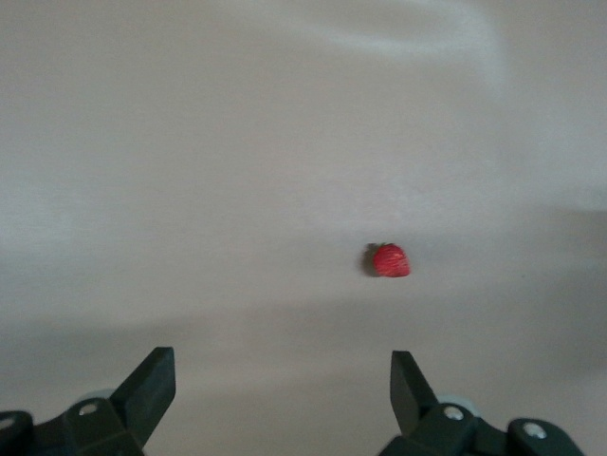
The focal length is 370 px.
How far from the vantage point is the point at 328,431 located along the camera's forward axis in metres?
0.335

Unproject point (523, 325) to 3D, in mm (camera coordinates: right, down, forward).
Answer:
(232, 100, 390)

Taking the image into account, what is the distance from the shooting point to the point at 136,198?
0.971 ft

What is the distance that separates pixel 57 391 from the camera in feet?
0.922

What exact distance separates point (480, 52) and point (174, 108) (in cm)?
31.1

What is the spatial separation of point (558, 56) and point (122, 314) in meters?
0.513

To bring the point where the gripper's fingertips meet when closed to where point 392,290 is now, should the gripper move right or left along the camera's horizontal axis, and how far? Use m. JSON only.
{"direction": "right", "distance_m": 0.092}

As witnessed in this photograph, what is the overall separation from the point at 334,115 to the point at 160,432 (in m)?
0.311

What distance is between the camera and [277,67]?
1.066ft

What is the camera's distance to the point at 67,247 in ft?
0.931

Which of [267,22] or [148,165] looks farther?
[267,22]

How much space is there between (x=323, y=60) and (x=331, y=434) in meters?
0.343

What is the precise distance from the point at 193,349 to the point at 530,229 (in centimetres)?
36.2

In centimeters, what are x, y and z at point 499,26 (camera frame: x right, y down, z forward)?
(20.4, -21.8, 38.5)

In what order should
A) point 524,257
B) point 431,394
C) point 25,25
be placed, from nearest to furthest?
point 431,394 < point 25,25 < point 524,257

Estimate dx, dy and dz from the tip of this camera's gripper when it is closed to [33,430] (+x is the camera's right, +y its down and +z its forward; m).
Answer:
(-0.065, -0.008, -0.063)

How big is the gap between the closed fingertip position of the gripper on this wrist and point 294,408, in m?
0.189

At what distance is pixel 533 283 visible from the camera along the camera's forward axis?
1.293 feet

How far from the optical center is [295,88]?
32.9 cm

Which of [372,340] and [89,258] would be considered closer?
[89,258]

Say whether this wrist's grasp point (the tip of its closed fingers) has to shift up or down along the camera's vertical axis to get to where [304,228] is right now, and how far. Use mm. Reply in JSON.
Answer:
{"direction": "up", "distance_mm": 66}

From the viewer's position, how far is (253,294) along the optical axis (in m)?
0.319

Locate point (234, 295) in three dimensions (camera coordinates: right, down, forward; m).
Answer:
(-0.061, 0.055, 0.315)

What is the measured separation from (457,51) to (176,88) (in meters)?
0.278

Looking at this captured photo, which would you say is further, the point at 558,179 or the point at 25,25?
the point at 558,179

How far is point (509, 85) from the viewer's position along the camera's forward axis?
15.30 inches

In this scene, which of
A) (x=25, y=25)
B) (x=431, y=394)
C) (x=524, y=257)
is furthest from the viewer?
(x=524, y=257)
